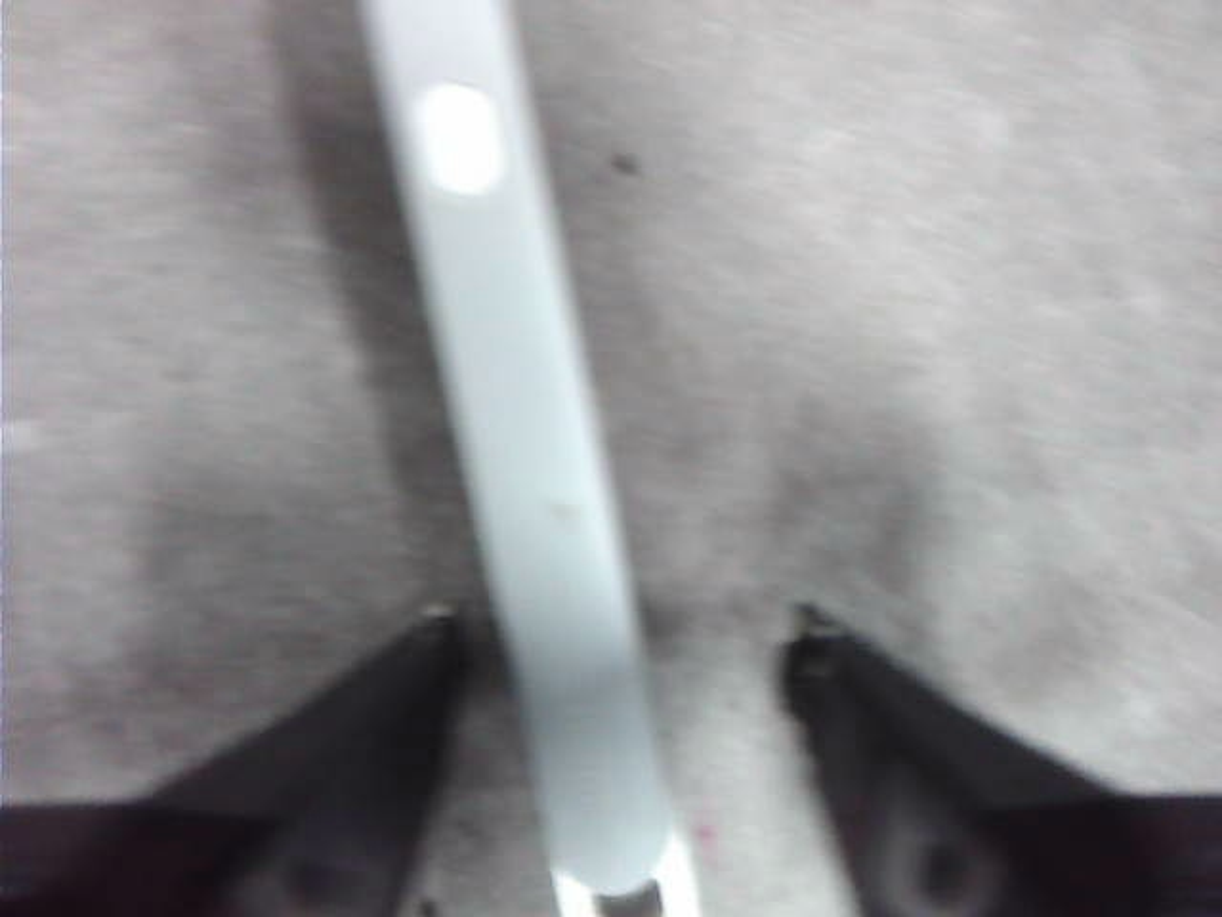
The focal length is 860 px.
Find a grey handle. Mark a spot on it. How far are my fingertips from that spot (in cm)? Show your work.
Where the fingertips would meet: pixel (624, 635), depth ≈ 13.3 cm
Grey handle: pixel (537, 480), depth ≈ 11.1 cm
Forward = object depth − fingertip depth = 11.1 − 13.3 = -2.2 cm
Right of the fingertips ≈ -1.1 cm
Down from the fingertips ≈ -2.4 cm
Distance = √(forward² + right² + down²) = √((-2.2)² + (-1.1)² + (-2.4)²) = 3.4 cm
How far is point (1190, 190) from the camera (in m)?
0.157
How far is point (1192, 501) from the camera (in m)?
0.150
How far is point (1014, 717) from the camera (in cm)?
14.3
